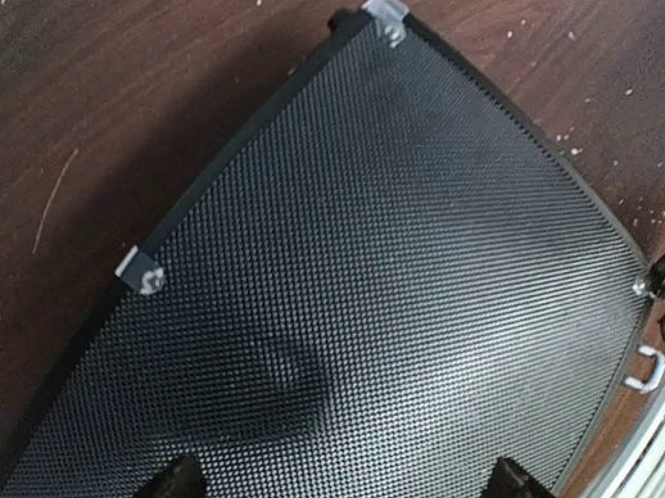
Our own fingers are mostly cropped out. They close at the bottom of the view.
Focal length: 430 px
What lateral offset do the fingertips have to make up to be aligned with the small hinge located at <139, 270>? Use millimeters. 65 millimeters left
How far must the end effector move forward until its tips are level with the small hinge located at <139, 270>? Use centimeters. 5.1 centimeters
